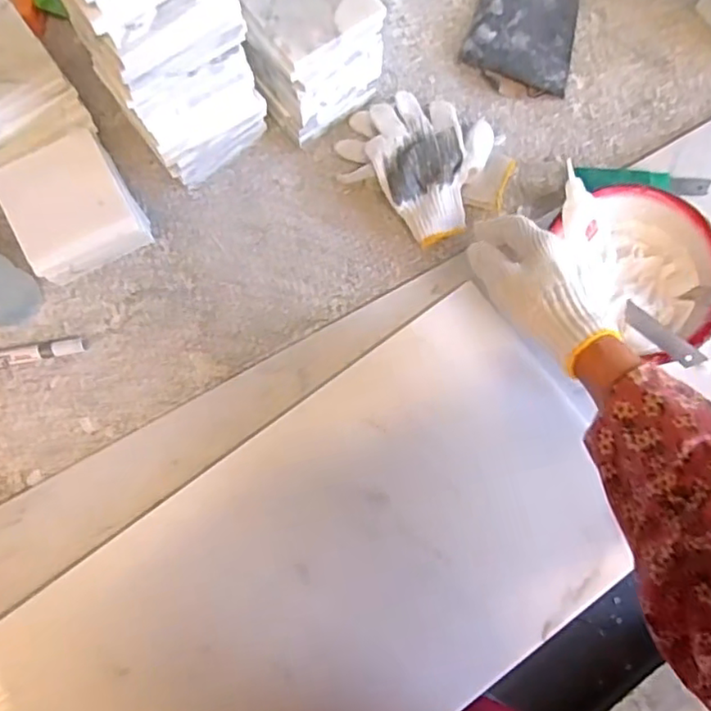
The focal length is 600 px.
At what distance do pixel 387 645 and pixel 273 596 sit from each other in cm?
11.0

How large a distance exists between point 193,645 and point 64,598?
0.125 metres

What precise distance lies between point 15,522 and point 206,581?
0.616 feet

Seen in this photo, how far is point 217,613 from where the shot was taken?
0.523 metres

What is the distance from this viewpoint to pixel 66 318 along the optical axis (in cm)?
62.0

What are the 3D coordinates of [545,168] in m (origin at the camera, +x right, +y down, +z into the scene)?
(0.204, -0.196, 0.666)

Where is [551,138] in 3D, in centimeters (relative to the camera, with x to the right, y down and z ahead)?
(21.3, -23.0, 67.7)

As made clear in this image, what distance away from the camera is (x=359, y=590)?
1.683 feet

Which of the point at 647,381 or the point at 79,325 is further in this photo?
the point at 79,325

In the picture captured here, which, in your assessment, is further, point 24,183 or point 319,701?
point 24,183

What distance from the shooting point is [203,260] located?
0.638 m

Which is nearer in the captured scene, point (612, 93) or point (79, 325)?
point (79, 325)

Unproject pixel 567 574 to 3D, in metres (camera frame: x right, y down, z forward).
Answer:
(0.197, 0.205, 0.534)

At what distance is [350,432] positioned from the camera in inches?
21.45

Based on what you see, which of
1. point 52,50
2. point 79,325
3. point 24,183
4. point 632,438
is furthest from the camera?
point 52,50

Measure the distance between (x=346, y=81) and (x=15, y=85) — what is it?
0.995ft

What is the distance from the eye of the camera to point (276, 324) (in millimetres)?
612

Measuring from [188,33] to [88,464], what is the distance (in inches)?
14.99

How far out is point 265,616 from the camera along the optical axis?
515 mm

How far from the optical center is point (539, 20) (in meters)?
0.706

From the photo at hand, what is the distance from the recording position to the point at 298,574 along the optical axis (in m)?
0.519

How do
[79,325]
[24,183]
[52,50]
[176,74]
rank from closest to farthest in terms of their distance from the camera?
[176,74], [24,183], [79,325], [52,50]

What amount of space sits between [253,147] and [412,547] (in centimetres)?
44.8
